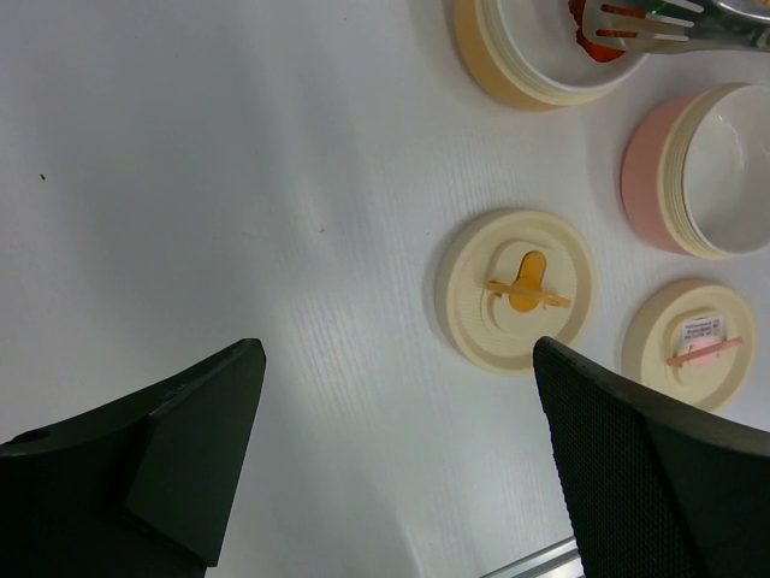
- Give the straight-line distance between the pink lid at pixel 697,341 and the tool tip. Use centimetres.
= 32.2
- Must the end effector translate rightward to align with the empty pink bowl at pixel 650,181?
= Yes
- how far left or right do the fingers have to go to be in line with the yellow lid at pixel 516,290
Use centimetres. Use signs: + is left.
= -7.7
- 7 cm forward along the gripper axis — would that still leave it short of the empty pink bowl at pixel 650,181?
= Yes
